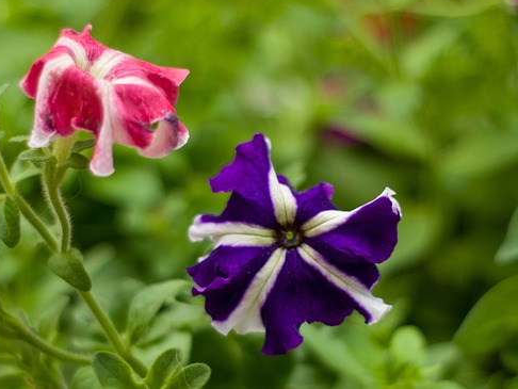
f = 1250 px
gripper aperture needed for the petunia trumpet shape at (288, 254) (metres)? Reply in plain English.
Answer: The real-world width of the petunia trumpet shape at (288, 254) is close to 0.06 meters.
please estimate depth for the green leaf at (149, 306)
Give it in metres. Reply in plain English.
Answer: Along the camera's viewing axis, the green leaf at (149, 306) is 0.43 meters out.
